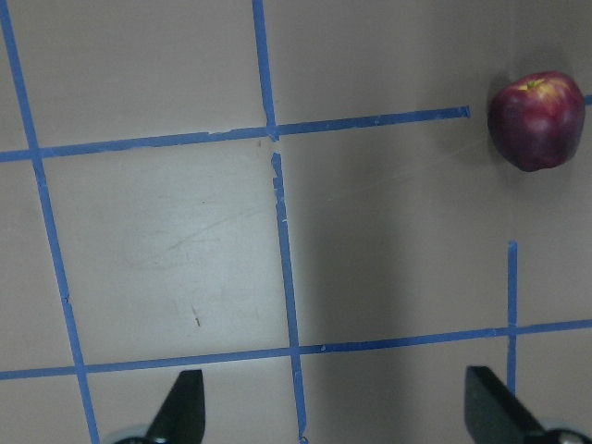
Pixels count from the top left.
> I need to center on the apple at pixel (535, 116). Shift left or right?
right
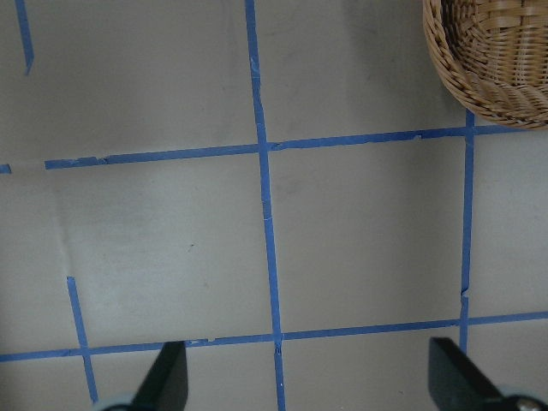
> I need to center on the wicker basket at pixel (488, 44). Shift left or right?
right
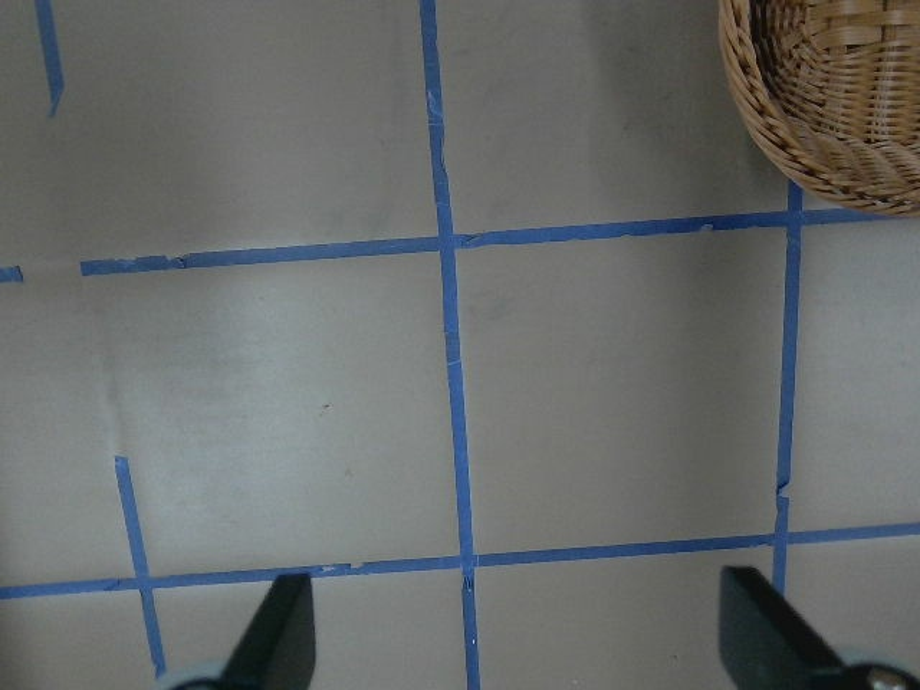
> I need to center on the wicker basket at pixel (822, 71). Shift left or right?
right
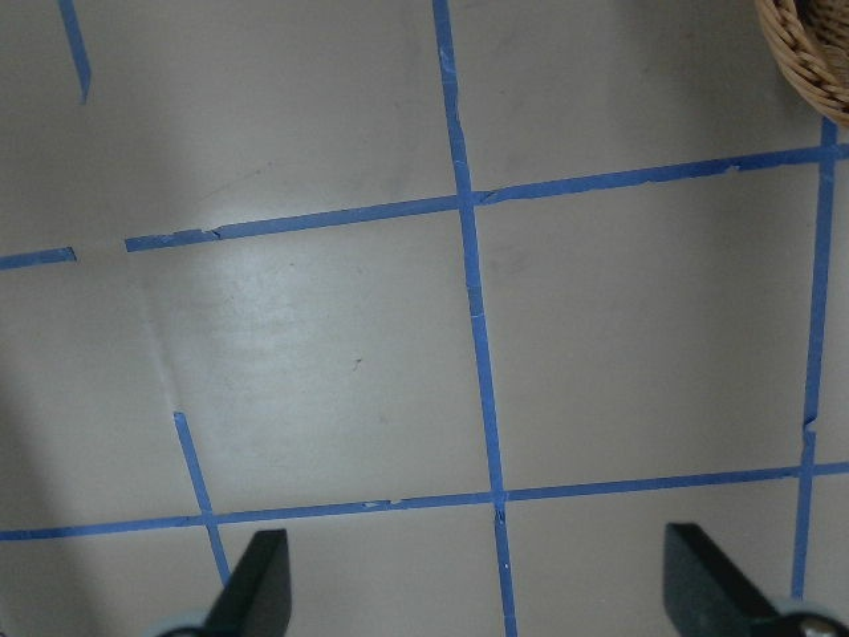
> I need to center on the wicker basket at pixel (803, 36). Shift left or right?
right
